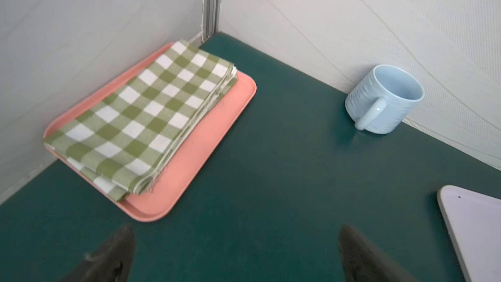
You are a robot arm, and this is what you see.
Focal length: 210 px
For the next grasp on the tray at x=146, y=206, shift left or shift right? left
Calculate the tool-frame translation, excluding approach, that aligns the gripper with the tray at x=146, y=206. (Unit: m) left by 0.113 metres; down by 0.123 metres
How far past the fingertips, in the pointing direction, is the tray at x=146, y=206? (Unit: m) 0.130 metres
